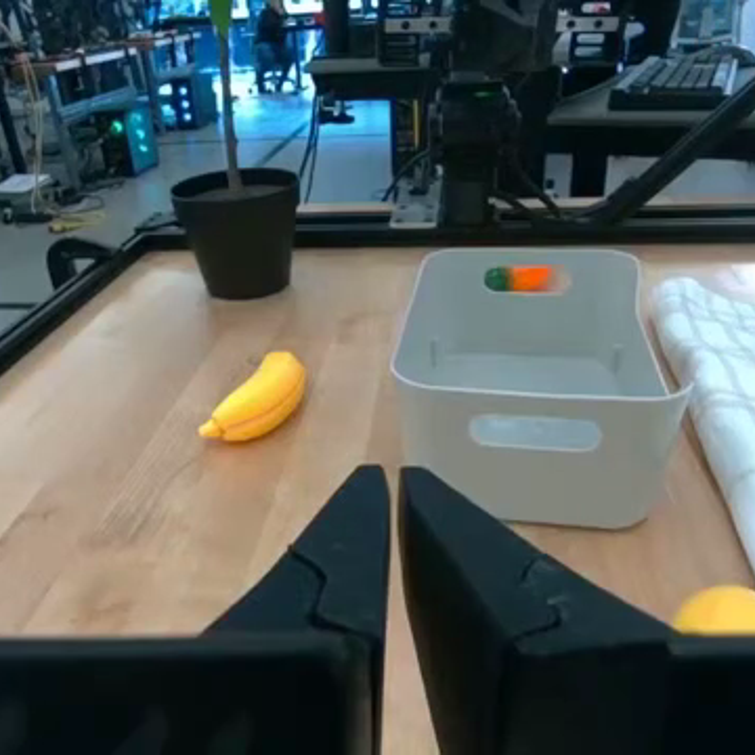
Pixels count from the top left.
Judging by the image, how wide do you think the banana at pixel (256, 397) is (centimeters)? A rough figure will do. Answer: 4 cm.
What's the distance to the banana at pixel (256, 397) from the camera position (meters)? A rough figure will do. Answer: 0.43 m.
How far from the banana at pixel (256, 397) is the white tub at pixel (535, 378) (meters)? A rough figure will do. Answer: 0.19 m.
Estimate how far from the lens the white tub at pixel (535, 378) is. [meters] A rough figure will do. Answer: 0.46 m.
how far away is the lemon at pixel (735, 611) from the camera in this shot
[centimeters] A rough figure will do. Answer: 25 cm.
